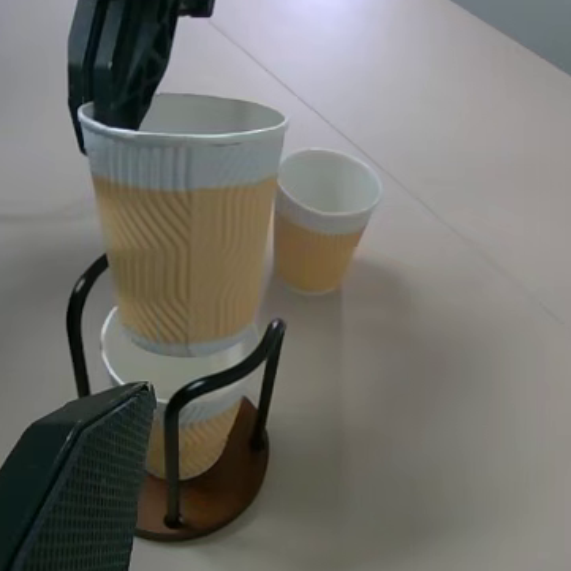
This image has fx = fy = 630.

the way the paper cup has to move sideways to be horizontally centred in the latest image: right.
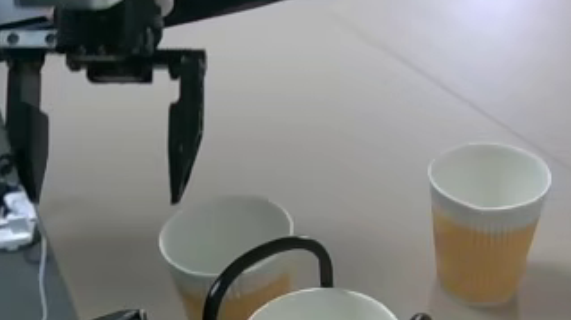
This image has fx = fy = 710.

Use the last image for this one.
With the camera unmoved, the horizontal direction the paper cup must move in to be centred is left.
